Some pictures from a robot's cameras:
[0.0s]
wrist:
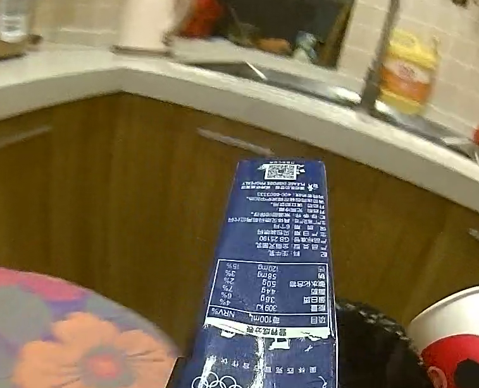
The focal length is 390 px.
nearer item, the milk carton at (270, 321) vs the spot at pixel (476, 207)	the milk carton at (270, 321)
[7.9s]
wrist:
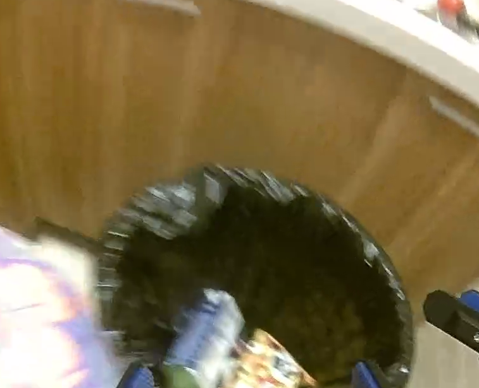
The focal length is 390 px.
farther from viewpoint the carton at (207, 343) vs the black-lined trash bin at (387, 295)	the carton
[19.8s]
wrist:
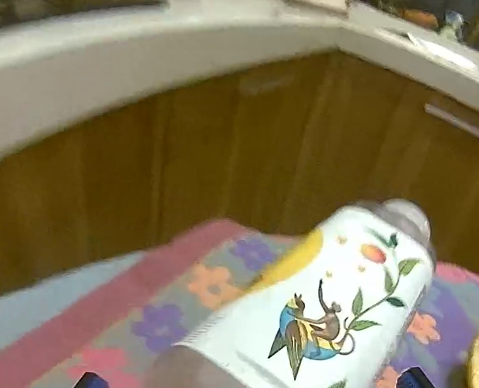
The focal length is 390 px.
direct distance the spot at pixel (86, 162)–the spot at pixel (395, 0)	120 cm
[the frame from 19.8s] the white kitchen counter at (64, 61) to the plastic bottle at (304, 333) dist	19 cm
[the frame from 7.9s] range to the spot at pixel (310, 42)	52 cm
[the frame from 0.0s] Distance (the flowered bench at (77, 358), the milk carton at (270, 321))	19 cm
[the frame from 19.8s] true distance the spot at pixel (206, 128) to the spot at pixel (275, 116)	20 cm
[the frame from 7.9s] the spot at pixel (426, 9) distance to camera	78 cm
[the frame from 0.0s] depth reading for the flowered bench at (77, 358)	23 cm
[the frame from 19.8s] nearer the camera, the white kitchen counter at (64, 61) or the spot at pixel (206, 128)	the white kitchen counter at (64, 61)
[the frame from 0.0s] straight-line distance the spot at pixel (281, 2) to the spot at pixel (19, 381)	125 cm
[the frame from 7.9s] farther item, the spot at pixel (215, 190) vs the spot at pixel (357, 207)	the spot at pixel (357, 207)
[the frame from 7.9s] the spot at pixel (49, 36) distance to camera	60 cm
